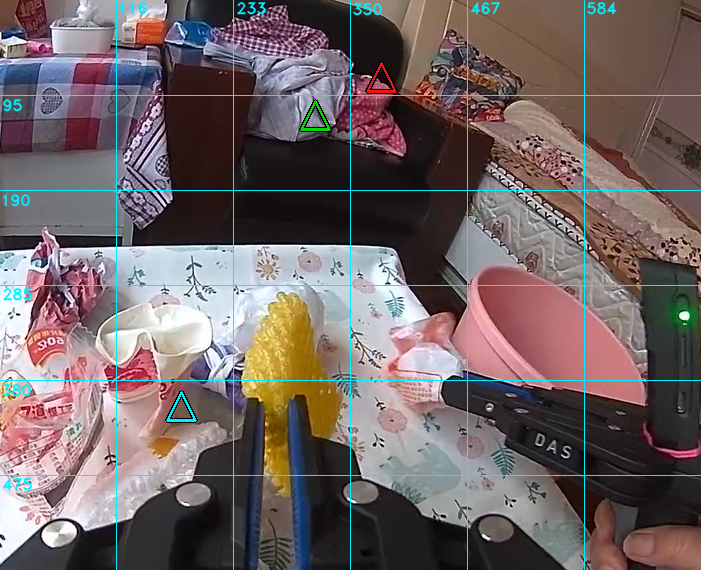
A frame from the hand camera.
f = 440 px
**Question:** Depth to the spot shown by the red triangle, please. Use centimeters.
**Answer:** 148.6

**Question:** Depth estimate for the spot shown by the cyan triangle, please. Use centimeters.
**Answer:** 22.9

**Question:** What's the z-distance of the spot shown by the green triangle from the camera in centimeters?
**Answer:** 104.0

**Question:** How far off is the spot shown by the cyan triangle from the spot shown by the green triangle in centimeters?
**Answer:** 95.2

